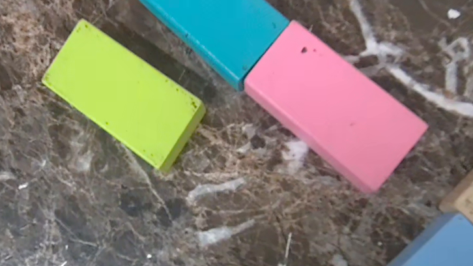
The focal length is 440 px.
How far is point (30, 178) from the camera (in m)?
0.190
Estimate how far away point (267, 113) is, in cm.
17.8
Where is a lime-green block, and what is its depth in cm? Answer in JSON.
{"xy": [107, 83], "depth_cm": 17.4}
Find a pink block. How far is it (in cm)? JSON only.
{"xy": [311, 88], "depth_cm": 16.1}
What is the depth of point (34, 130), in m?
0.193
